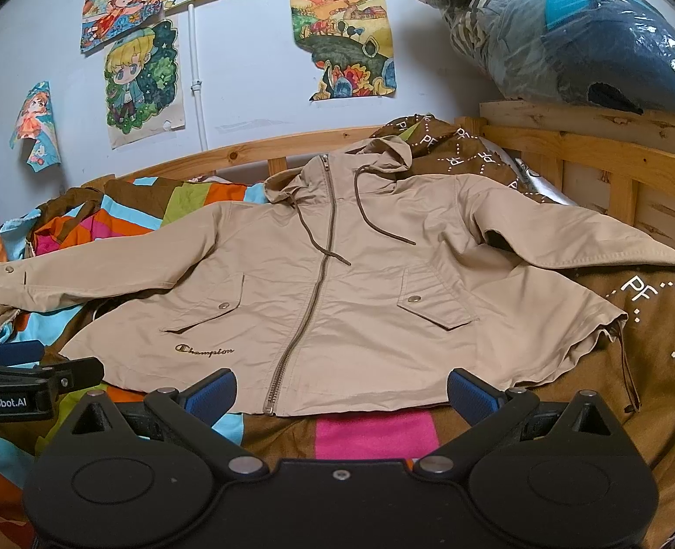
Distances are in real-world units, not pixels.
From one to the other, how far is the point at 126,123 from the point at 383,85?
0.739m

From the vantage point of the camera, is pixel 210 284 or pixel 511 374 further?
pixel 210 284

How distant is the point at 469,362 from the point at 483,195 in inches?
11.17

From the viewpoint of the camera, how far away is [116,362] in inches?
11.45

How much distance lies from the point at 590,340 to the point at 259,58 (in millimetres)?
915

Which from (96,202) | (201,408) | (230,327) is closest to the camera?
(201,408)

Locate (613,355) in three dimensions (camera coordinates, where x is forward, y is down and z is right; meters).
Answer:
(0.186, 0.062, 0.224)

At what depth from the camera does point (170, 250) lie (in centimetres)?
50.4

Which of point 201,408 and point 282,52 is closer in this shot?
point 201,408

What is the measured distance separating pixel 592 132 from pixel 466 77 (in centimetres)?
50.1

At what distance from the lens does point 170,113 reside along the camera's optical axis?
74.4cm

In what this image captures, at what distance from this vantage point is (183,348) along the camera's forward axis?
1.070ft

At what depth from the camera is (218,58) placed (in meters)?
0.700

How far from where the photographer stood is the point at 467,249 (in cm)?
40.0

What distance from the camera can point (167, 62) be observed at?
0.678 m

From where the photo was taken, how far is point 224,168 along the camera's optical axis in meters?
0.771

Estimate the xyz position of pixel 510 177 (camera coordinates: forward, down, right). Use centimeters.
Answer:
(51.6, -18.2, 31.3)
